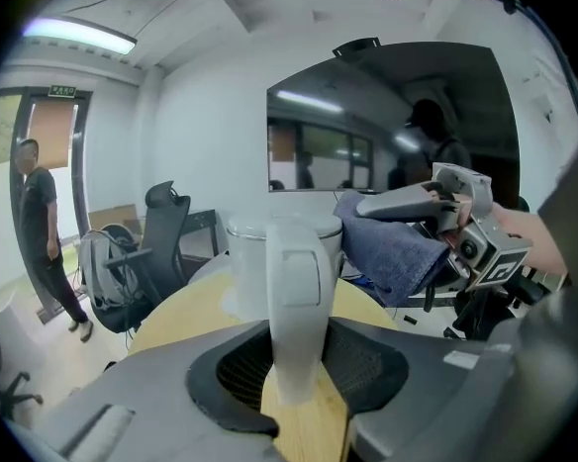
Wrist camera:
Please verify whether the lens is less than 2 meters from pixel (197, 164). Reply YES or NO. YES
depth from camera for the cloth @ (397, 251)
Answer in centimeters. 9.1
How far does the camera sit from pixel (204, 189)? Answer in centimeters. 128.6
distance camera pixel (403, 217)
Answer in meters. 0.120
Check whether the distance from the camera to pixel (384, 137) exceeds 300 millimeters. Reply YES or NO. YES
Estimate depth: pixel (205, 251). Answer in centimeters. 139.1
